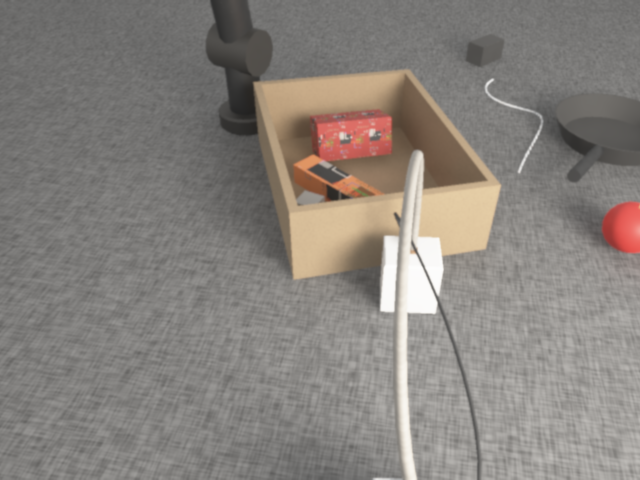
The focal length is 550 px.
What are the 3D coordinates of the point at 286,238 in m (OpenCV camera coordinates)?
(-0.048, -0.002, 0.814)

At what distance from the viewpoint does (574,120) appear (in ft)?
3.75

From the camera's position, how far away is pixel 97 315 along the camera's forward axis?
0.75m

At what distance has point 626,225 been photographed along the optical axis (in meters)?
0.79

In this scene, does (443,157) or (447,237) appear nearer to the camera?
(447,237)

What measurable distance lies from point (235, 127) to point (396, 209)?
0.47 metres

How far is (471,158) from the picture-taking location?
815 millimetres

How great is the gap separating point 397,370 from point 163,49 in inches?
50.40

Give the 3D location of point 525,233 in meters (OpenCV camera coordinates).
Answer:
(0.330, -0.010, 0.867)

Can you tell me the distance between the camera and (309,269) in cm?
79.0

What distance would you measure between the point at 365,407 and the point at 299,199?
36.5cm

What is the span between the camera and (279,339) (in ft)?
2.34

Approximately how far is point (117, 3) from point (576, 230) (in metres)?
1.50

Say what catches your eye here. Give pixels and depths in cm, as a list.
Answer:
- pan (614, 131): 110.5 cm
- box (351, 134): 98.0 cm

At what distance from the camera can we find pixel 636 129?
111.1 cm

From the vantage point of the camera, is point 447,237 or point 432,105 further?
point 432,105

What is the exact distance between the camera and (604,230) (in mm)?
819

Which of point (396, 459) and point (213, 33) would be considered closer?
point (396, 459)
